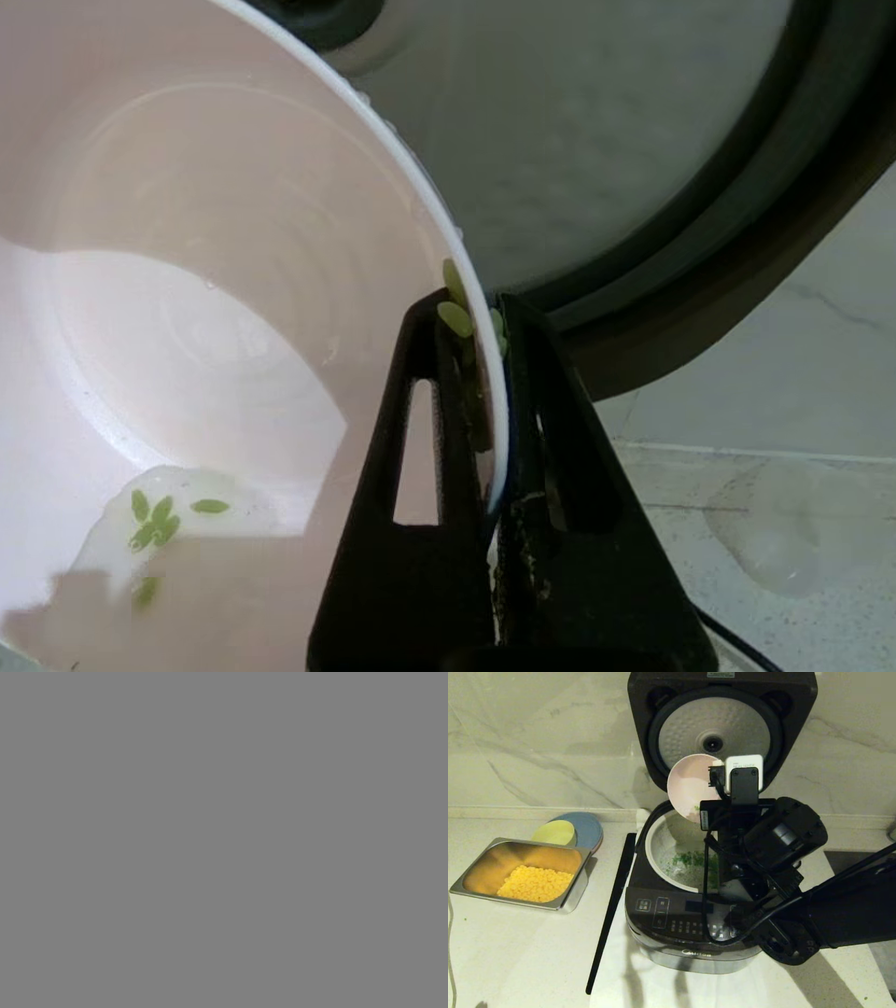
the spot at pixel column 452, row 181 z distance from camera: 293 mm
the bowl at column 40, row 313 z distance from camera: 184 mm
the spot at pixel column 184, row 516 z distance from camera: 187 mm
